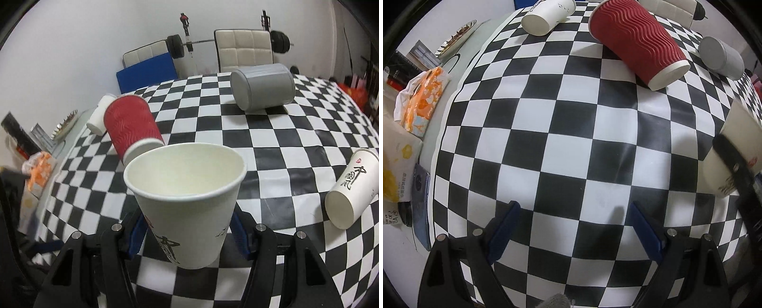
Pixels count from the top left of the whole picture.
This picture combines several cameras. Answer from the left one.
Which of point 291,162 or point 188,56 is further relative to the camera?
point 188,56

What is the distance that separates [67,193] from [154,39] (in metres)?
2.11

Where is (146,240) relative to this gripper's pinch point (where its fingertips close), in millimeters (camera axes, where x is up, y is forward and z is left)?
(-59, 22, 51)

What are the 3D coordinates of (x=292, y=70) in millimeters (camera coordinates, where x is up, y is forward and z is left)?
(1400, 1491, -1612)

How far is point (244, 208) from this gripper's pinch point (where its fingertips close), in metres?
0.07

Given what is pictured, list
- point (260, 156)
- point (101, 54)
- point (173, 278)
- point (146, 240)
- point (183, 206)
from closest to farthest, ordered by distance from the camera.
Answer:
point (183, 206) < point (173, 278) < point (146, 240) < point (260, 156) < point (101, 54)

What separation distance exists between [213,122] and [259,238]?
0.690 ft

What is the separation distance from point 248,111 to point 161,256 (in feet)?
0.84

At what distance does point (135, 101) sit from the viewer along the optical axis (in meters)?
0.20

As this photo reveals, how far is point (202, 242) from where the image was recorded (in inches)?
3.19

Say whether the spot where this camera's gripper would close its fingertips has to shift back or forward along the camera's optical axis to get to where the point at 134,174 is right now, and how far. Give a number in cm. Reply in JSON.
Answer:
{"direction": "back", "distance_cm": 3.8}

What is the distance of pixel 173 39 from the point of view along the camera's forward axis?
1240 millimetres

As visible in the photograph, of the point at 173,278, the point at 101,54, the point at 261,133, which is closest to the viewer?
the point at 173,278

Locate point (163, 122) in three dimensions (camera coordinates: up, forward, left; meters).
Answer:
(0.076, 0.279, 0.049)

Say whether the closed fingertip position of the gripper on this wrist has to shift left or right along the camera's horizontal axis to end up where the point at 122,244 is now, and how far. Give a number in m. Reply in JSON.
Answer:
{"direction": "left", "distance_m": 0.037}

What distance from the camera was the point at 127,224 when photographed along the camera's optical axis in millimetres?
80

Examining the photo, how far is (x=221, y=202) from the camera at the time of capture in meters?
0.07

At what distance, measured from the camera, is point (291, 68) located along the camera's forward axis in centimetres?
151.5

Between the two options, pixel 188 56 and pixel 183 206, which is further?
pixel 188 56

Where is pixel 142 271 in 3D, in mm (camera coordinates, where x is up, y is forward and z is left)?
(-128, 127, 53)

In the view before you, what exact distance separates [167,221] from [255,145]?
0.18 metres

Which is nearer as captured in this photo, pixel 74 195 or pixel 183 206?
pixel 183 206

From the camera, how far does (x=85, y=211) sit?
19.2 cm

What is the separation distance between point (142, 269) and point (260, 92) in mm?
295

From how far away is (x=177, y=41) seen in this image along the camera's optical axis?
1.27m

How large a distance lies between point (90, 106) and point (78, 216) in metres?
0.77

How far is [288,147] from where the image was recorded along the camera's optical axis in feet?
0.59
